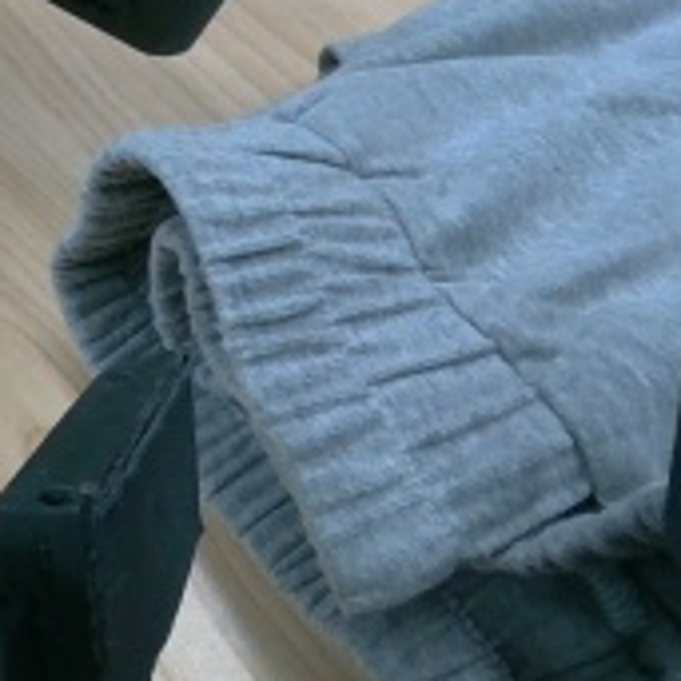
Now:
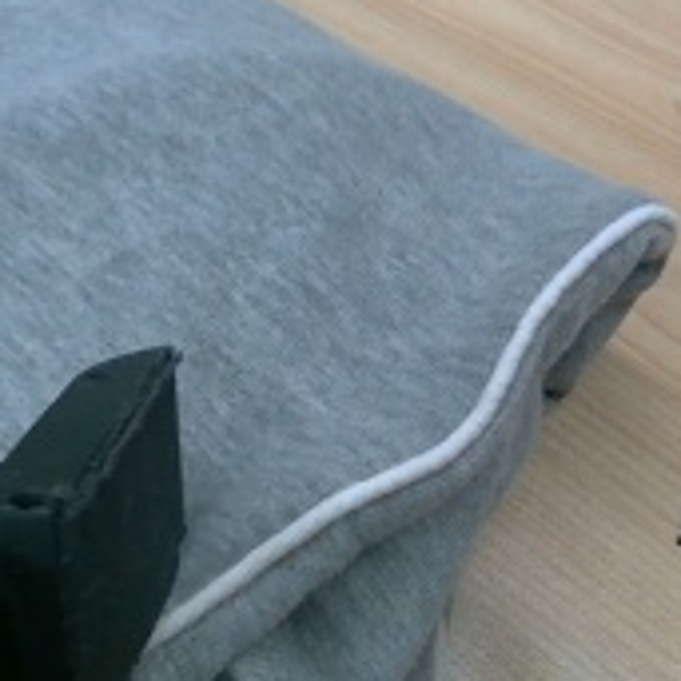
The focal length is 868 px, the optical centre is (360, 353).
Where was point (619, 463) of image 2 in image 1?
out of view
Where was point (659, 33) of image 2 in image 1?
out of view
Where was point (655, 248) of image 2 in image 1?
out of view
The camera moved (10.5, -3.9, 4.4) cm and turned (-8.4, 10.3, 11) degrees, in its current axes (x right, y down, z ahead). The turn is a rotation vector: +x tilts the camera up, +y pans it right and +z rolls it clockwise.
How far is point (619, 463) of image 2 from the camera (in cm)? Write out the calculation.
Match in image 1: out of view, so can't triangulate
Estimated depth ~ 16.5 cm
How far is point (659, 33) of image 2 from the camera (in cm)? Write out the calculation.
Match in image 1: out of view, so can't triangulate
Estimated depth ~ 22.8 cm
